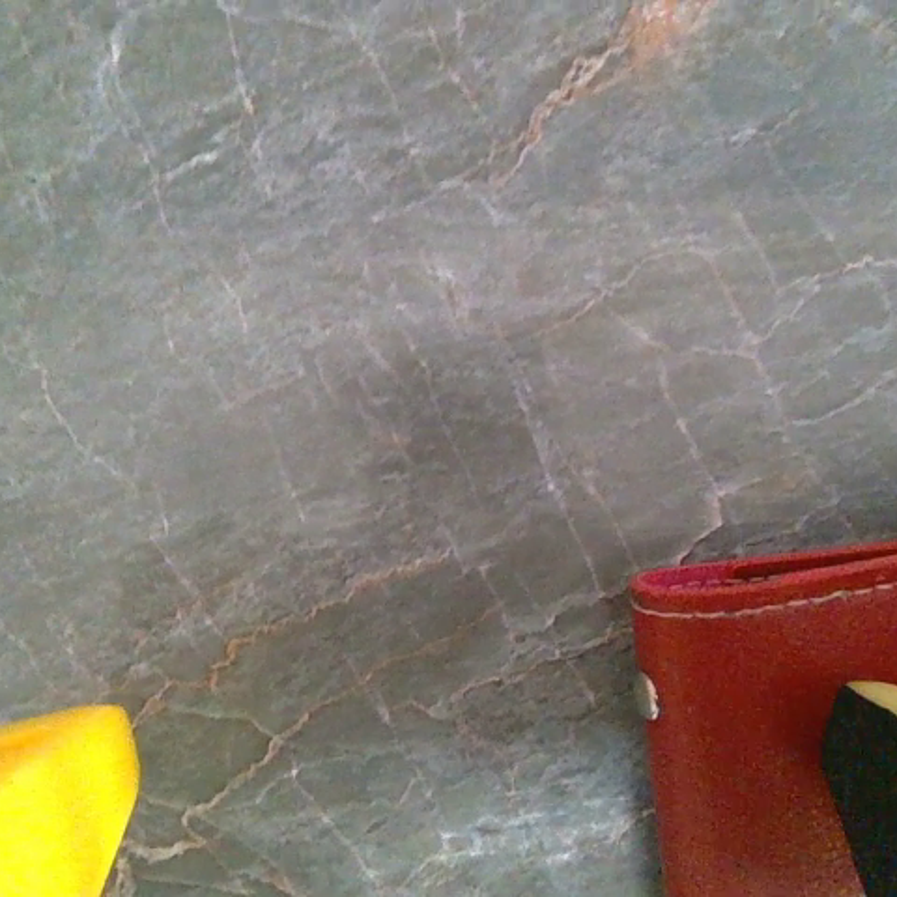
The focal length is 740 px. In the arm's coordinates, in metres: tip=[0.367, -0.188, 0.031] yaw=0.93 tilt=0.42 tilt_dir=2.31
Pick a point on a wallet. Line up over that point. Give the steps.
Wallet: at (750, 643)
Going straight down, the gripper lands at: (469, 672)
Offset right in the image ≈ 0.035 m
Offset up in the image ≈ 0.008 m
Image right, in the arm's axes = (cos(yaw), sin(yaw)) = (cos(0.93), sin(0.93)) = (0.598, 0.802)
Image up, in the arm's axes = (-sin(yaw), cos(yaw)) = (-0.802, 0.598)
Move = offset right * image right + offset up * image up = 0.035 * (0.598, 0.802) + 0.008 * (-0.802, 0.598) = (0.015, 0.033) m
New position = tip + move = (0.367, -0.188) + (0.015, 0.033) = (0.382, -0.155) m
Distance to move = sqrt(0.015^2 + 0.033^2) = 0.036 m
Lined up before the move (within 0.02 m)? 0.036 >= 0.02, so no
